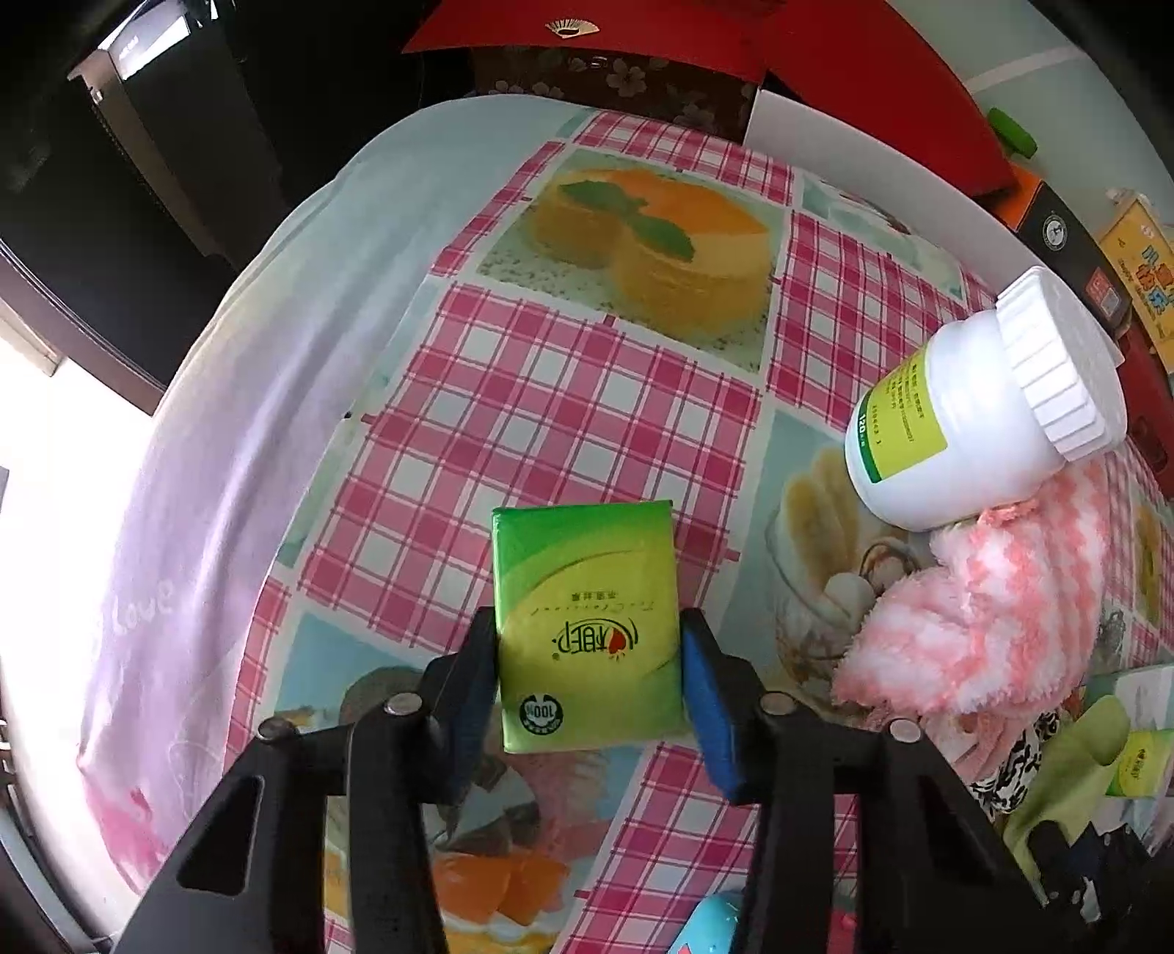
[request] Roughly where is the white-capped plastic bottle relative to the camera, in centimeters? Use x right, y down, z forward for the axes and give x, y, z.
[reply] (9.6, -1.7, 9.5)
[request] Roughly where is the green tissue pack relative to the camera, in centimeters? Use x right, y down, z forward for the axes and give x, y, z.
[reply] (0.0, 1.8, 10.5)
